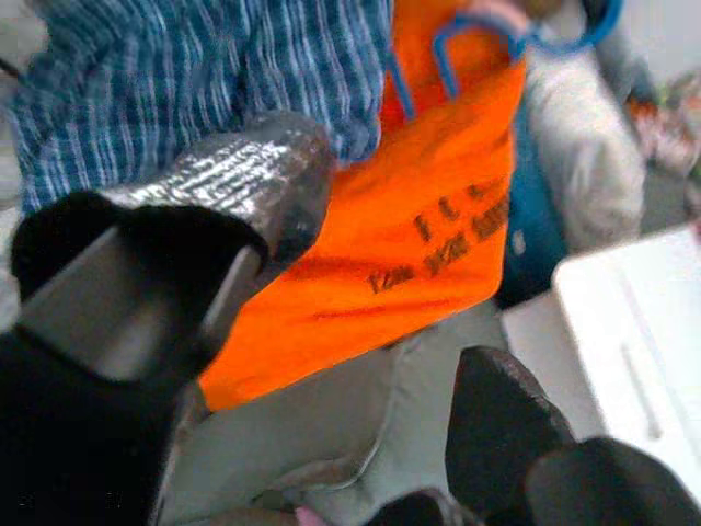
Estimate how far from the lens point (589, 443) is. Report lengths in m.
The camera is 0.069 metres from point (589, 443).
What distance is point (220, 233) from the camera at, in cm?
About 6.6 centimetres.
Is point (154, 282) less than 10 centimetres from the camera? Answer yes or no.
Yes.
